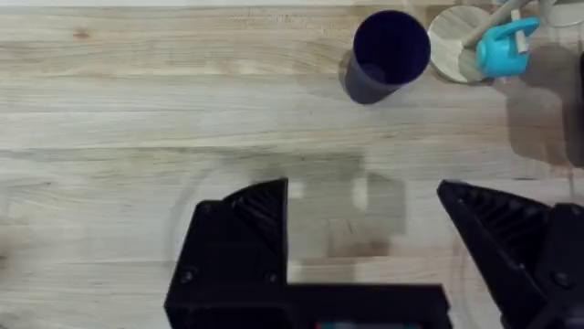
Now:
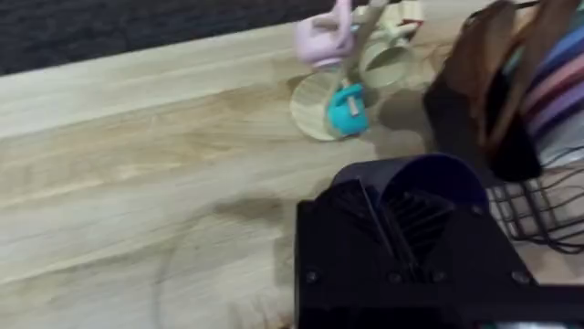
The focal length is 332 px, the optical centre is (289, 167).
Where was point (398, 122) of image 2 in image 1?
[538, 79]
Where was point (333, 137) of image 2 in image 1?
[465, 79]
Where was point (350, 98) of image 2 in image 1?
[519, 32]
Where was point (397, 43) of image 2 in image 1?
out of view
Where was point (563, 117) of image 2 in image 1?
out of view
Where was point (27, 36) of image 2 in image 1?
out of view
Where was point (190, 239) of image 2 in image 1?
[297, 149]
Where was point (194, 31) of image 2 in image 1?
out of view
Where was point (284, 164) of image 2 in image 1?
[405, 96]
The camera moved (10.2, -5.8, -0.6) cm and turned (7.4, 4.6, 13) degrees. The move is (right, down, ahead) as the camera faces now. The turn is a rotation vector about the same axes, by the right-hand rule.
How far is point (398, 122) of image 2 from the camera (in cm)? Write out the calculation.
In image 1: (538, 79)
Lens distortion: small
Without the rotation = (538, 79) rotated by (-7.4, -4.6, -13) degrees = (473, 81)
Disparity in x = 473 - 398 = 75 px
Pixels from centre = 473 - 289 = 184 px
Depth = (focal length * move right - pixels from centre * move ahead) / disparity = (332 * 10.2 - 184 * (-0.6)) / 75 = (3386.4 - (-110.4)) / 75 = 3496.8 / 75 = 46.6 cm
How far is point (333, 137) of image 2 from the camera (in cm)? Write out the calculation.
In image 1: (465, 79)
Lens distortion: small
Without the rotation = (465, 79) rotated by (-7.4, -4.6, -13) degrees = (410, 94)
Disparity in x = 410 - 333 = 77 px
Pixels from centre = 410 - 289 = 121 px
Depth = (focal length * move right - pixels from centre * move ahead) / disparity = (332 * 10.2 - 121 * (-0.6)) / 77 = (3386.4 - (-72.6)) / 77 = 3459 / 77 = 44.9 cm
